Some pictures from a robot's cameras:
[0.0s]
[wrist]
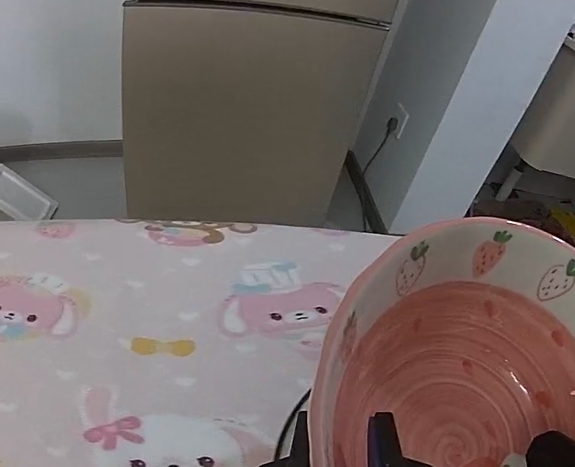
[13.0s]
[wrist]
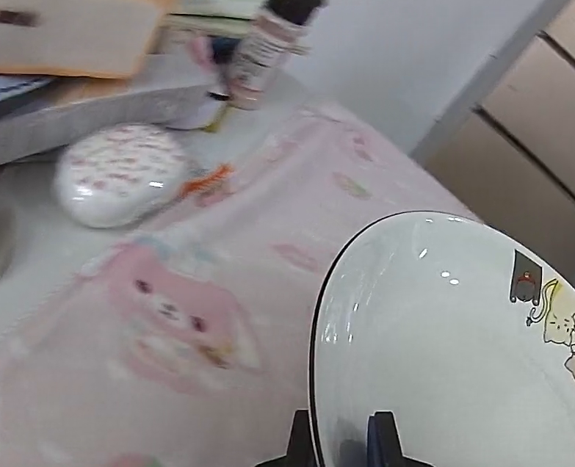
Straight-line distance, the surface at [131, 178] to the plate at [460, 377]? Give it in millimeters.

163 mm

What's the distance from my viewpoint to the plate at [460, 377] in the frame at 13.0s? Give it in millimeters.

165 mm

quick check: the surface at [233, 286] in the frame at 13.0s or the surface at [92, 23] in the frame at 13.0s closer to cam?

the surface at [92, 23] in the frame at 13.0s

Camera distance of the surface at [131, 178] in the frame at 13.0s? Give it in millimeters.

190 mm

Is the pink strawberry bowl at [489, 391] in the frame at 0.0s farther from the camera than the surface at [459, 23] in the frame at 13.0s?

nope

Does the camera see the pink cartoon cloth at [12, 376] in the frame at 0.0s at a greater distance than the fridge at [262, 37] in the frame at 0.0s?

nope

